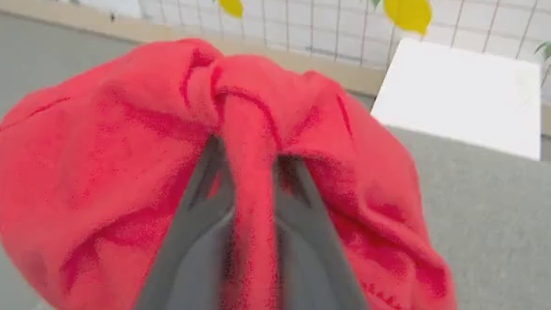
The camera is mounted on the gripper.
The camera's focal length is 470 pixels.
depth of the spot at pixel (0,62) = 107.2 cm.
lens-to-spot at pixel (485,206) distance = 29.6 cm.
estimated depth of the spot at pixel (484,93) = 71.0 cm.
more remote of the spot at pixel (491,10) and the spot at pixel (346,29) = The spot at pixel (346,29).
